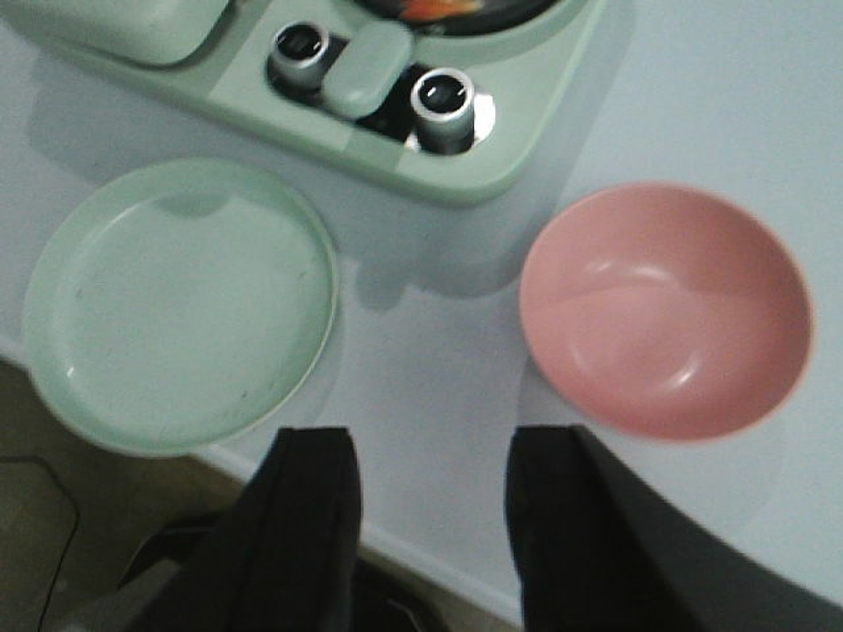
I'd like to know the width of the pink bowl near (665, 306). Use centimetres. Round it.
14 cm.
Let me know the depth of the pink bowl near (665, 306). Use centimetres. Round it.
36 cm.
